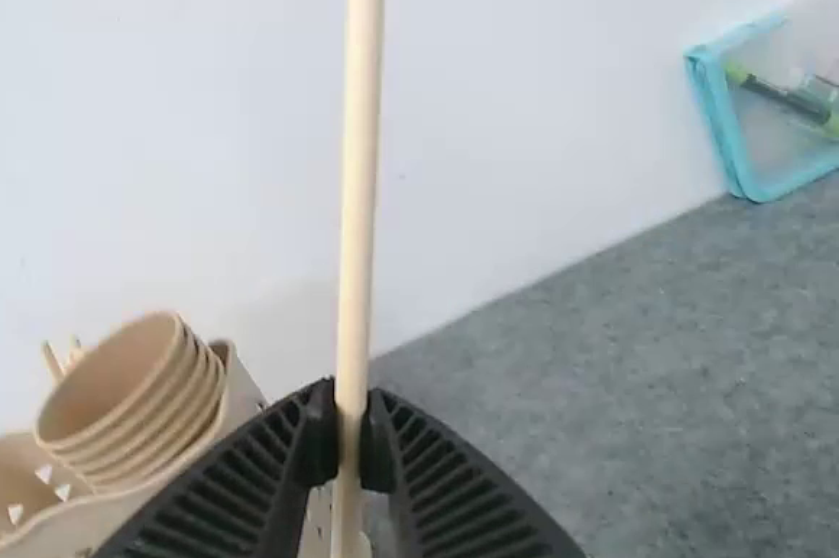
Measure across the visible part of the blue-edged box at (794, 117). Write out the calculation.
True size ~ 11.5 cm
Opposite edges: (760, 17), (815, 178)
Apparent size = sqrt((815 - 760)**2 + (178 - 17)**2) = 170 px
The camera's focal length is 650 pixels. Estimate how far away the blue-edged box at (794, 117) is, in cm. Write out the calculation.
Distance from the camera = focal length * true size / apparent size = 650 * 11.5 / 170 = 44.0 cm
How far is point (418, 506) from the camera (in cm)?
9.5
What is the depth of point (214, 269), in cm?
46.8
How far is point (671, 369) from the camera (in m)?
0.38
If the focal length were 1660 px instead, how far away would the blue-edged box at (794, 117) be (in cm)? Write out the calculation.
Distance from the camera = focal length * true size / apparent size = 1660 * 11.5 / 170 = 112.3 cm
